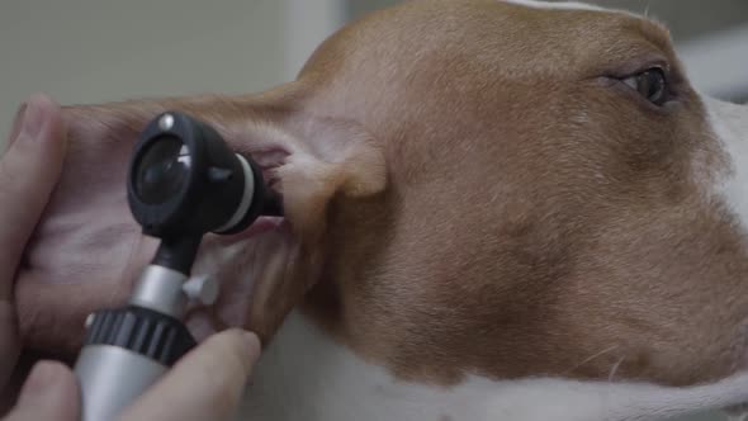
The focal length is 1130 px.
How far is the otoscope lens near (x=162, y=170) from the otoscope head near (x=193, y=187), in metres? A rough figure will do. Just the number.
0.01
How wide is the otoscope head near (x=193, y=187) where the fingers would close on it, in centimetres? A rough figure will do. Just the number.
3
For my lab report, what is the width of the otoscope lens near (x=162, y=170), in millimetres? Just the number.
20
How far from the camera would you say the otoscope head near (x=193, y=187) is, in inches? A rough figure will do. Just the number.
13
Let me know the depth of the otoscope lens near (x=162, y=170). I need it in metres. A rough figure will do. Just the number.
0.32
